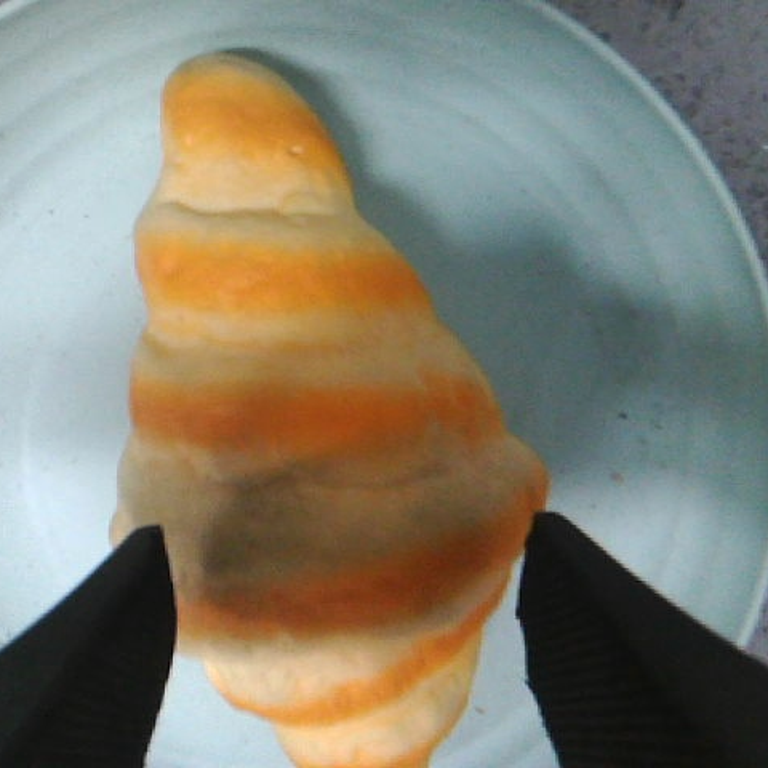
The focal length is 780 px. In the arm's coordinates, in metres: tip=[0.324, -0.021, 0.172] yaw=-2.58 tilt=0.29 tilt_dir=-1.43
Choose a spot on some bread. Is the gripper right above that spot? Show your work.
Bread: pixel (335, 479)
Spot straight below the gripper: (349, 555)
Error right in the image ≈ -0.001 m
Error up in the image ≈ 0.012 m
Image right, in the arm's axes = (cos(yaw), sin(yaw)) = (cos(-2.58), sin(-2.58)) = (-0.846, -0.533)
Image up, in the arm's axes = (-sin(yaw), cos(yaw)) = (0.533, -0.846)
Move = error right * image right + error up * image up = -0.001 * (-0.846, -0.533) + 0.012 * (0.533, -0.846) = (0.007, -0.010) m
Goal = tip + move = (0.324, -0.021) + (0.007, -0.010) = (0.331, -0.031) m
Length of the move = sqrt(0.007^2 + (-0.010)^2) = 0.012 m
Lined up (within 0.02 m)? 0.012 < 0.02, so yes
